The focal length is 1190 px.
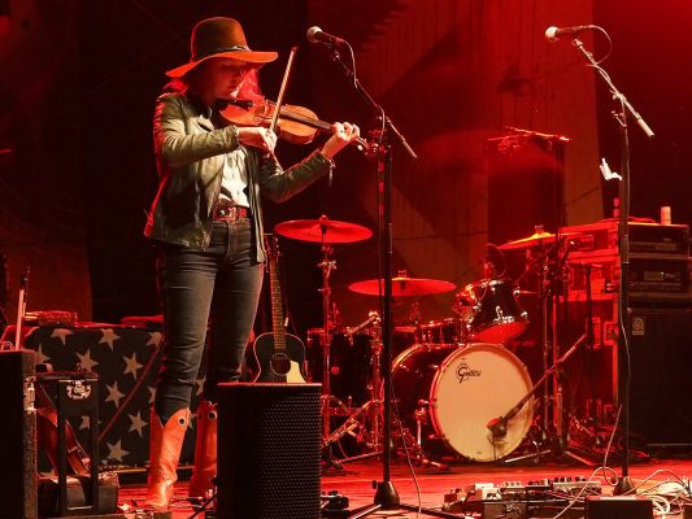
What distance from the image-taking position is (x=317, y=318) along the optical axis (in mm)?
8008

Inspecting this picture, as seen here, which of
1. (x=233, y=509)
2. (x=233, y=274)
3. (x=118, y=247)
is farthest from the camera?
(x=118, y=247)

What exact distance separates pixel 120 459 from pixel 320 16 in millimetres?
3538

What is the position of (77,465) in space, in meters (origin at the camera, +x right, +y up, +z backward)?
(-0.90, -0.69, -4.00)

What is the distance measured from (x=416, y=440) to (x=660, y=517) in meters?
3.05

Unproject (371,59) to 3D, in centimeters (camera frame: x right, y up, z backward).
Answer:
(18, 138, -820)

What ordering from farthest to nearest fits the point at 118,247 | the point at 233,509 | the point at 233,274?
the point at 118,247 > the point at 233,274 > the point at 233,509

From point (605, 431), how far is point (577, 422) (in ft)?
0.66

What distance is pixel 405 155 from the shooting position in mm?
8304

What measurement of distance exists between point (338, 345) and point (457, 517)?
360cm

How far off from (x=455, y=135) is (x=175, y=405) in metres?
4.64

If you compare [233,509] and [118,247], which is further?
[118,247]

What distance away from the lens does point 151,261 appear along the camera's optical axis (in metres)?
7.38

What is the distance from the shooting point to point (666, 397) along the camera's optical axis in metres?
7.58

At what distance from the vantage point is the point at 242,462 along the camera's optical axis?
3481 mm

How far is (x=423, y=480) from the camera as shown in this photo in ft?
20.3

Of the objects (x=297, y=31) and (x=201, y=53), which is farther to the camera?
(x=297, y=31)

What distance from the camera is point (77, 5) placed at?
7249mm

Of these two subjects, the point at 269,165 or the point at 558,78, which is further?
the point at 558,78

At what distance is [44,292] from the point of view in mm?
7073

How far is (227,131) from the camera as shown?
3.90 m

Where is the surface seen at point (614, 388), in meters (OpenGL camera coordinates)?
(1.67, -0.80, -7.40)

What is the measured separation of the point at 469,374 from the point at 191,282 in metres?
3.57
